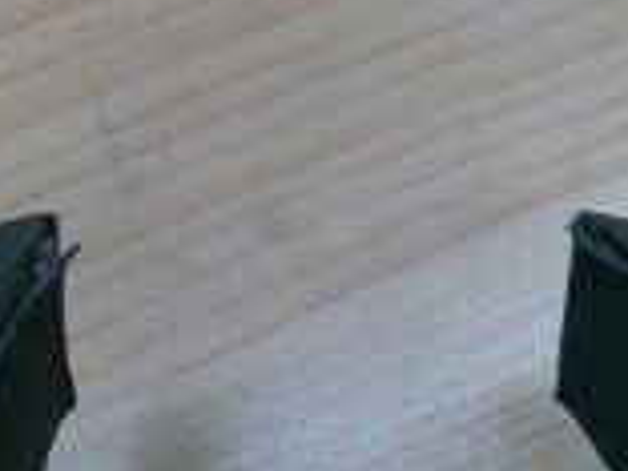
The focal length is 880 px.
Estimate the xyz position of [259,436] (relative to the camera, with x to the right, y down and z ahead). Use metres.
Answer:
(-0.008, 0.029, 0.127)

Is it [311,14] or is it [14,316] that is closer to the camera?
[14,316]

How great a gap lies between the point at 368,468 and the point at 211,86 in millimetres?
72

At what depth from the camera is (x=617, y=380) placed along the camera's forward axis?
91 millimetres

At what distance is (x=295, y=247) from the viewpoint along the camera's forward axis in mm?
140

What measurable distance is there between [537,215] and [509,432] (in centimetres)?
3.5

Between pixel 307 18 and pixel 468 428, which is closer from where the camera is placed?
pixel 468 428

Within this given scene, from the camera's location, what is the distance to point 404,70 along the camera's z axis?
15.3 cm

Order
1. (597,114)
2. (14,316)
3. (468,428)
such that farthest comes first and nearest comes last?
(597,114)
(468,428)
(14,316)

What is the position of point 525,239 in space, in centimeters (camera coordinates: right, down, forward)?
(3.2, 0.1, 13.8)

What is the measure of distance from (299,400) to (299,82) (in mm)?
57

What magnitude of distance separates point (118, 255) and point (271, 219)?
0.026 meters

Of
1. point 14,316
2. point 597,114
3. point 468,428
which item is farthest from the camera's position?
point 597,114

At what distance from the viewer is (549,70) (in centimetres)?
15.2

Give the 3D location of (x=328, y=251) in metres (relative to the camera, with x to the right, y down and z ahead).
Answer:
(0.002, 0.002, 0.139)

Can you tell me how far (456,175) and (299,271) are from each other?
0.099 feet

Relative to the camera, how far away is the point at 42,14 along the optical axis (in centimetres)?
16.5

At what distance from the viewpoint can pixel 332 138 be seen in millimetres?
148

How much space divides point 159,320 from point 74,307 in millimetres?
14

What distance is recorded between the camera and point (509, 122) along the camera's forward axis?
148 mm

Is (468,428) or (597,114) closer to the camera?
(468,428)

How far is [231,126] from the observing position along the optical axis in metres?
0.151

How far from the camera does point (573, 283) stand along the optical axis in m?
0.096
